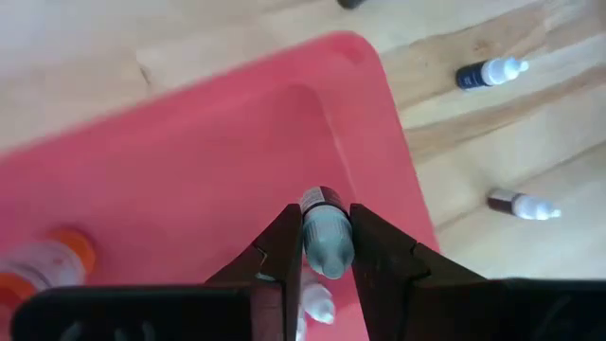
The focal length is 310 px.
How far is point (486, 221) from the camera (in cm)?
25.8
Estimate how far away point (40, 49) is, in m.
0.160
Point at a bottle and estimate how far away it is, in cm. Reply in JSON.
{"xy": [490, 72], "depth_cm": 20.5}
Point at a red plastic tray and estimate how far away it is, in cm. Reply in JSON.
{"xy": [173, 178], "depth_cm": 18.5}
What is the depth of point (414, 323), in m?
0.063
